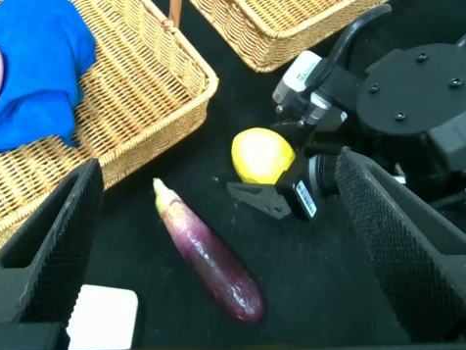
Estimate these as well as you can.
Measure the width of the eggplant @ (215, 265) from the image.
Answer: The real-world width of the eggplant @ (215, 265) is close to 38 mm.
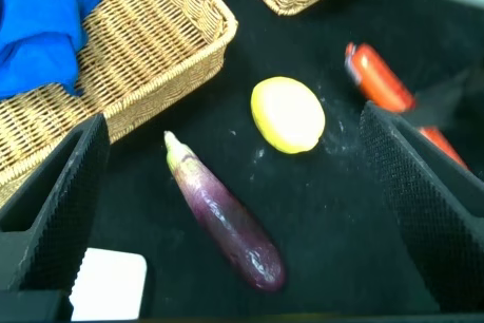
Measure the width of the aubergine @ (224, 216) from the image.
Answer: The real-world width of the aubergine @ (224, 216) is close to 37 mm.
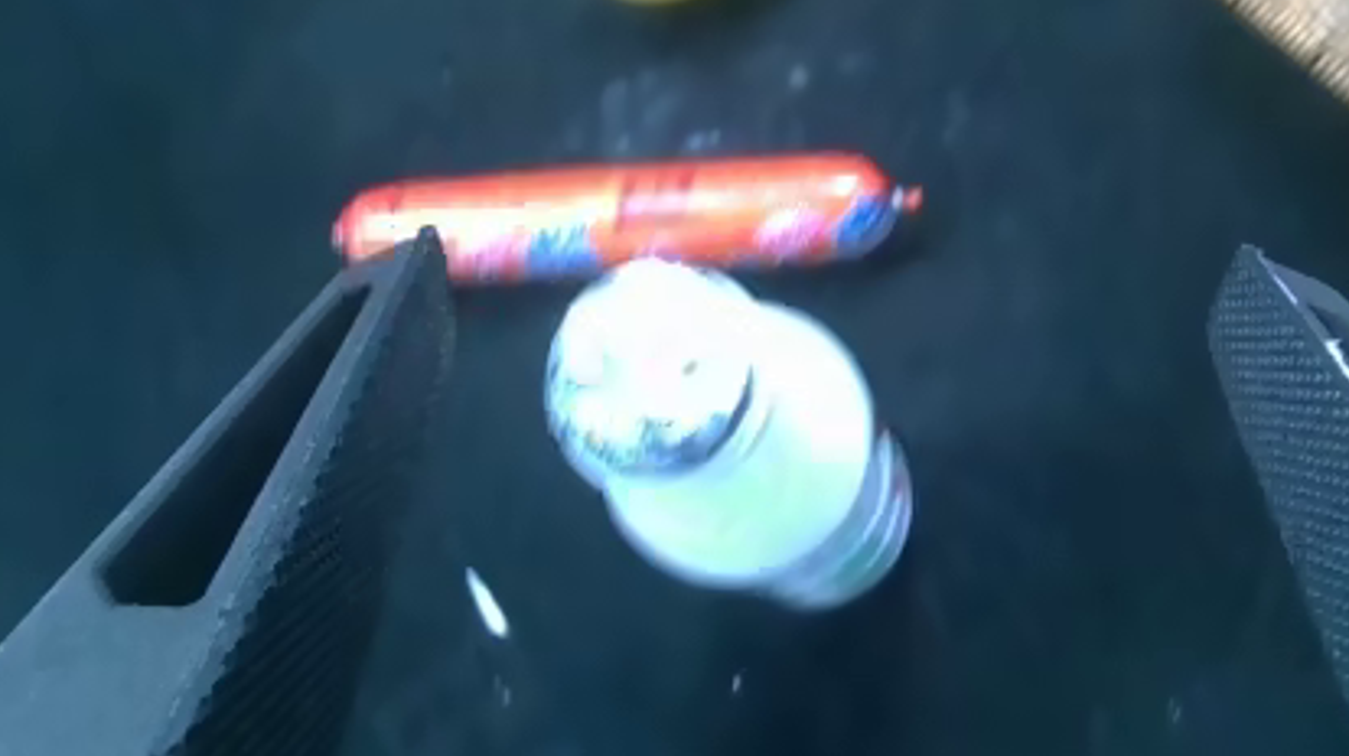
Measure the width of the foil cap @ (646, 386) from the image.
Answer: The real-world width of the foil cap @ (646, 386) is close to 29 mm.
